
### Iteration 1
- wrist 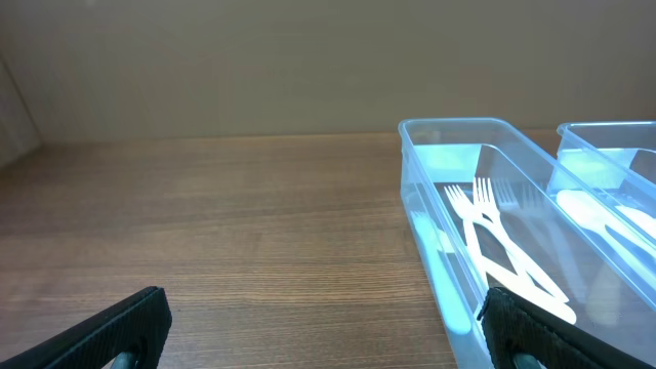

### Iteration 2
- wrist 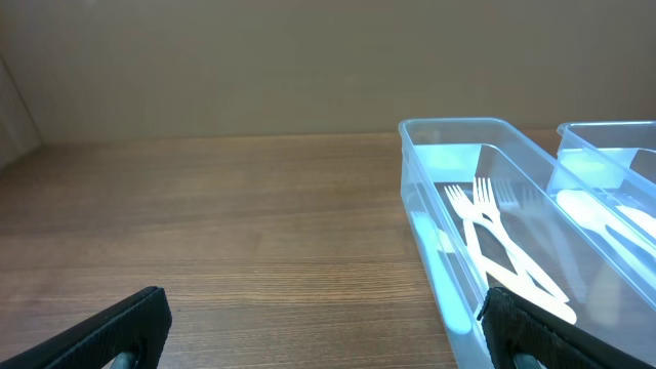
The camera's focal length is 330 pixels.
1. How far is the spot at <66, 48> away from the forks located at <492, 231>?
70 centimetres
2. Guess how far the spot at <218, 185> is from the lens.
48 centimetres
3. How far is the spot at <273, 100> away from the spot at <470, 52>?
34 centimetres
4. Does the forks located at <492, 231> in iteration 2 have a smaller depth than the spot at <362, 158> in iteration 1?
yes
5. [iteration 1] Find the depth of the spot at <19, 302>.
31 centimetres
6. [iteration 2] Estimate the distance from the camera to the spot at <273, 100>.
60 centimetres
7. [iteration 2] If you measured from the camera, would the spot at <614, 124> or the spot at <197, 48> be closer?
the spot at <614, 124>
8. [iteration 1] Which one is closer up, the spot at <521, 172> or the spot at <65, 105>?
the spot at <521, 172>
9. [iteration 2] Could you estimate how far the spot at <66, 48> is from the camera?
54 centimetres
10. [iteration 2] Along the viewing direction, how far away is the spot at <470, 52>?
55 centimetres
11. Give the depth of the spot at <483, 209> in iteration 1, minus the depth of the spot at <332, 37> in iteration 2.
-13 centimetres
